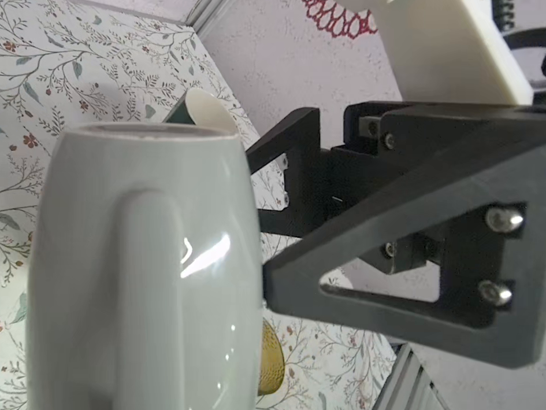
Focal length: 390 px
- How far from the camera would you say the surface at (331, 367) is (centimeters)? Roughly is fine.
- The depth is 59 cm.
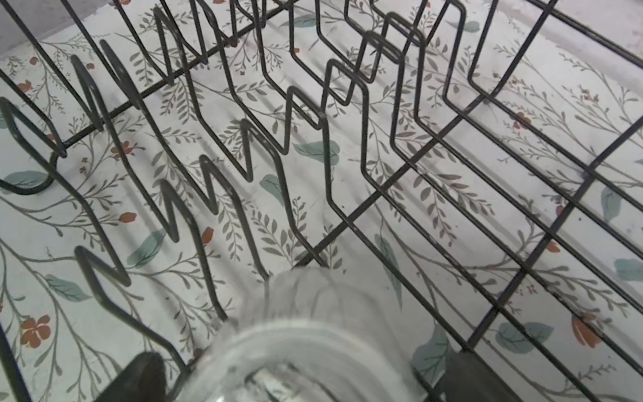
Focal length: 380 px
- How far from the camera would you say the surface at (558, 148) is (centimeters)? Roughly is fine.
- The depth is 26 cm.
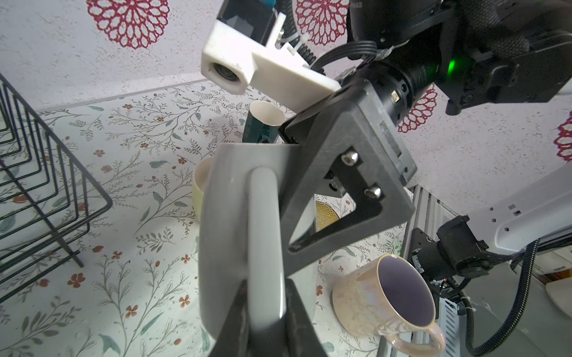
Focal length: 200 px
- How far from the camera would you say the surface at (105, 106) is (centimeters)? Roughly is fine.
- The depth is 45 cm.
